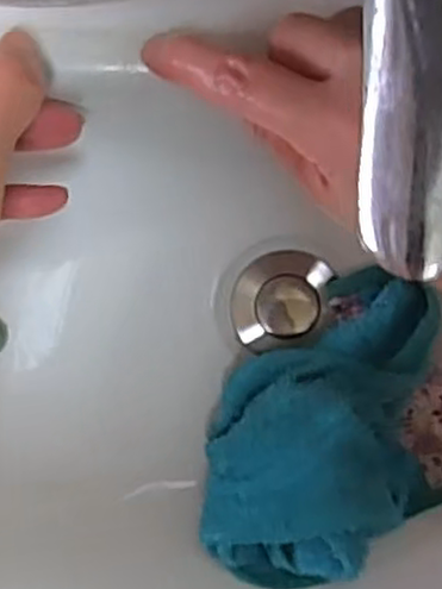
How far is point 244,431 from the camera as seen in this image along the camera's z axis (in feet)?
1.322

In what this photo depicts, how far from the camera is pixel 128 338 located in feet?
1.413

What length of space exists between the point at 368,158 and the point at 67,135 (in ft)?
0.563

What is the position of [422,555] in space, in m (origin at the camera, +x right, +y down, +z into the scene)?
(0.100, 0.130, 0.420)

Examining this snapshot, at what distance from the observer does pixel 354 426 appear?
38.6 centimetres

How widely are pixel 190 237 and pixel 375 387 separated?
0.121m

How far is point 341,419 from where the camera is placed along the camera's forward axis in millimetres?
385

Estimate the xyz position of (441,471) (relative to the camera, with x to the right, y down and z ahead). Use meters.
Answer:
(0.112, 0.091, 0.431)

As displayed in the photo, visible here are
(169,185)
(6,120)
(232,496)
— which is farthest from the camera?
(169,185)

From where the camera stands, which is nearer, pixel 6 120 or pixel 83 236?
pixel 6 120

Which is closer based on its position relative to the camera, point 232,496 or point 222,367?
point 232,496

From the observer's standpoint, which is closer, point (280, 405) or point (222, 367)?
point (280, 405)

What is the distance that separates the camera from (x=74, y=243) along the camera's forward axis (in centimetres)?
42.0

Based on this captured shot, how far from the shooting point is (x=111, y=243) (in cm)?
42.5

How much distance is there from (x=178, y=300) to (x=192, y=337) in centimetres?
2.1

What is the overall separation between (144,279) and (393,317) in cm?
12.7

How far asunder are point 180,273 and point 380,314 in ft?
0.341

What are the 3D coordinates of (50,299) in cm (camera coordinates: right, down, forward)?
(-8.7, 0.2, 41.9)

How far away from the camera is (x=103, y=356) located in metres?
0.428

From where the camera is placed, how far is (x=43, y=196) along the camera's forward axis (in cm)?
34.2

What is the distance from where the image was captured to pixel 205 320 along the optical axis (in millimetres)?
438

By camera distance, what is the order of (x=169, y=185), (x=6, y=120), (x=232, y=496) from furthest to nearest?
(x=169, y=185), (x=232, y=496), (x=6, y=120)
